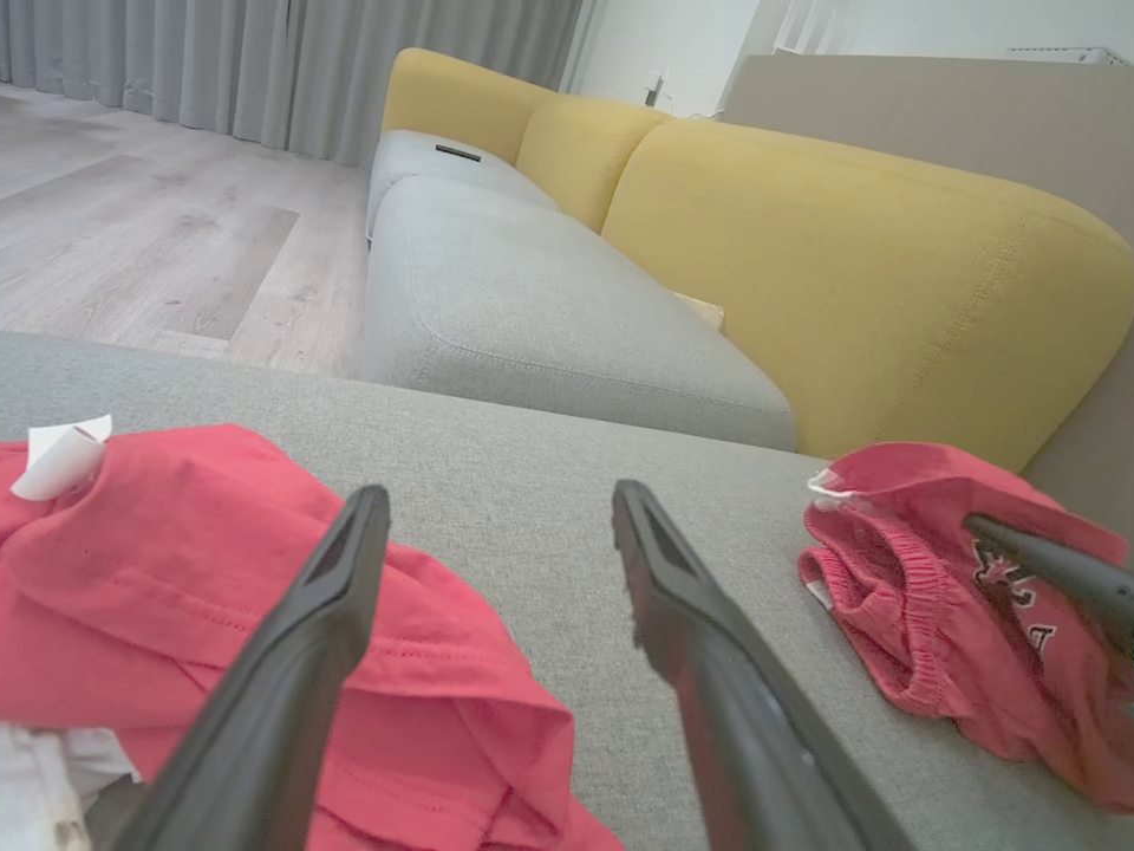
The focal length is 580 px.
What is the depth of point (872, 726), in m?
0.26
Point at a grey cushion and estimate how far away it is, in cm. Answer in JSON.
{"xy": [521, 320], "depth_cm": 70.1}
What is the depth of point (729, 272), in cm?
105.6
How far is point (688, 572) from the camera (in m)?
0.08
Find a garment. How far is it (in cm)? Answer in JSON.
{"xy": [988, 657], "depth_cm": 25.3}
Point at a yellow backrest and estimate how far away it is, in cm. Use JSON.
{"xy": [925, 291], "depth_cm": 69.1}
